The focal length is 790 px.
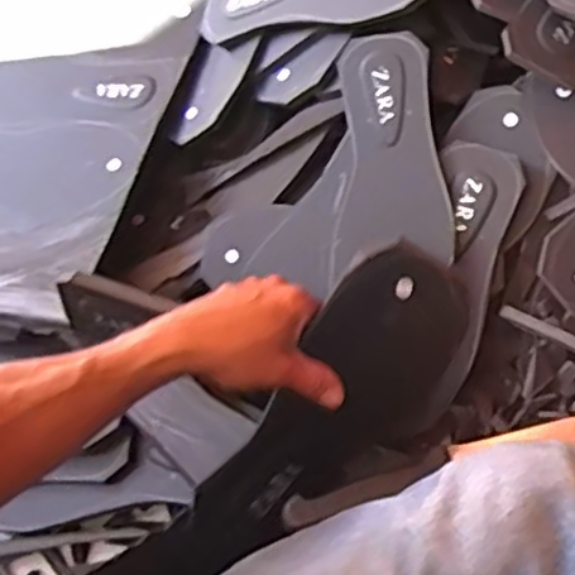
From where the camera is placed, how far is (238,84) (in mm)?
728

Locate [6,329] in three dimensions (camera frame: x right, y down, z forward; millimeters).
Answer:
(-223, 28, 717)

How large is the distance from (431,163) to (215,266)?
8.34 inches

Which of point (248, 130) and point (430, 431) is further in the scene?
point (248, 130)

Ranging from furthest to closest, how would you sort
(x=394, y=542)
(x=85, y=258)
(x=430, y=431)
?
(x=85, y=258), (x=430, y=431), (x=394, y=542)

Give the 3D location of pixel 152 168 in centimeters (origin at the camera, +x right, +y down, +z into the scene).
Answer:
(-12.2, -11.4, 76.1)

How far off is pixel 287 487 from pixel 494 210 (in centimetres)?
25.6

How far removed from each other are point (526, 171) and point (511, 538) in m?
0.304

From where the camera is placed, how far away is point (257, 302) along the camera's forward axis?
21.02 inches

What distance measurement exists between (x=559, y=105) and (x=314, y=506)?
351 mm

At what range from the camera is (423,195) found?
620 millimetres

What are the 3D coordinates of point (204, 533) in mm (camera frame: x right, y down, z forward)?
(-52, 167, 605)

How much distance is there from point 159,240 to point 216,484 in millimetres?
266

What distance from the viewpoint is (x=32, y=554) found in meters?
0.702

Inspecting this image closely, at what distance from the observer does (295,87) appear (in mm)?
714

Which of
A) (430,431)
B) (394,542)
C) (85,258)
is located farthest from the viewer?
(85,258)

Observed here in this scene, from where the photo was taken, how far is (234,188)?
742 millimetres

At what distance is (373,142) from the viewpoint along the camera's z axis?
641mm

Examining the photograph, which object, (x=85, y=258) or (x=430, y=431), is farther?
(x=85, y=258)

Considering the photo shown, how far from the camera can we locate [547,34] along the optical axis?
1.820 feet

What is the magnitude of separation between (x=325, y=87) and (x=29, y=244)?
0.284m

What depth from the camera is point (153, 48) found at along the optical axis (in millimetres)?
767
